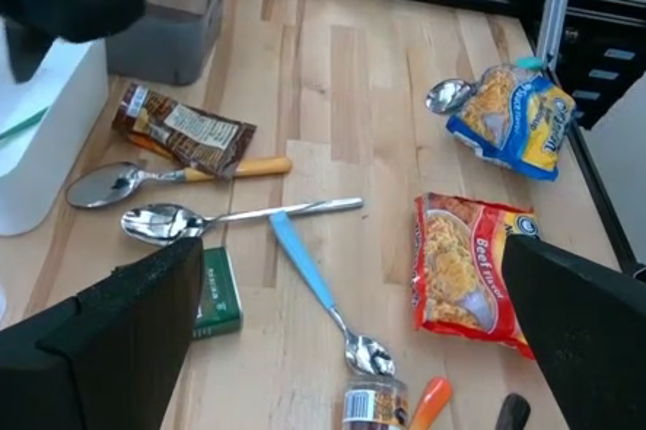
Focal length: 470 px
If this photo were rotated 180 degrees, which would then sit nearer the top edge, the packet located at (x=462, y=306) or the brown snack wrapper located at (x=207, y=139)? the packet
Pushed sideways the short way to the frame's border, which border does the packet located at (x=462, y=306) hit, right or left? right
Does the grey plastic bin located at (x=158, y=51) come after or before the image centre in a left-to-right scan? before
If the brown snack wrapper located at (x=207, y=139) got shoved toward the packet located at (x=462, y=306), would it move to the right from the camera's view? yes
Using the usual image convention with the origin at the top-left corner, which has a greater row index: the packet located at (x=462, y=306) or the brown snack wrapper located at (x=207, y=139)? the packet
